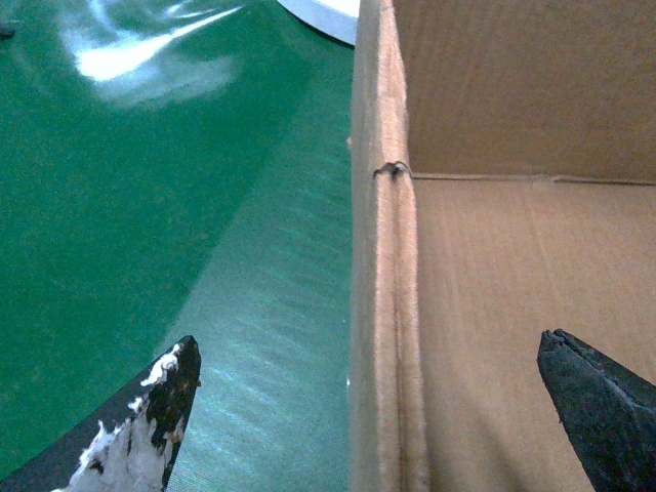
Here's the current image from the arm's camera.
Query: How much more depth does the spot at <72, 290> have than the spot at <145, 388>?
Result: 21.8 cm
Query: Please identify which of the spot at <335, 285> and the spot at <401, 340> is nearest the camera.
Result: The spot at <401, 340>
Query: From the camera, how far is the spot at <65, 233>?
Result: 32.0 cm
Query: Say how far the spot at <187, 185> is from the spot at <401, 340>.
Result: 31.0 cm
